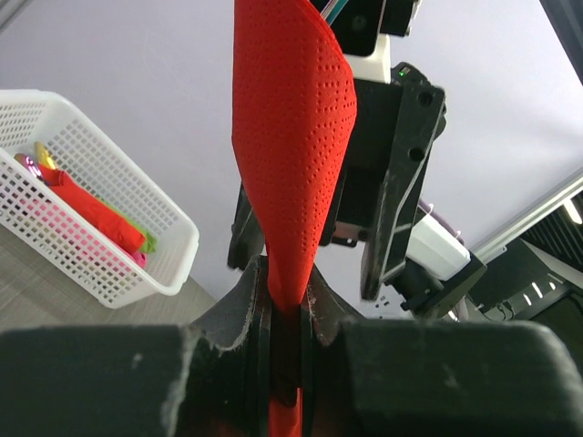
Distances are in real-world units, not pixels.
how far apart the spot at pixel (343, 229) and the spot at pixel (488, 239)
78.8 cm

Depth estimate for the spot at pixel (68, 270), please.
49.0 cm

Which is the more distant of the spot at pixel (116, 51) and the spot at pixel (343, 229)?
The spot at pixel (116, 51)

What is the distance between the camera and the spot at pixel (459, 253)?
46.7 cm

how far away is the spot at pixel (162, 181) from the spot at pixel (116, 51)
26.7 cm

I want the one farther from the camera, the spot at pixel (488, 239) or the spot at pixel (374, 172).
The spot at pixel (488, 239)

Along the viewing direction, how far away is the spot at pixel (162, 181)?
77.6 cm

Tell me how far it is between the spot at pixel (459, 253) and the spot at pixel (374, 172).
31.3 cm

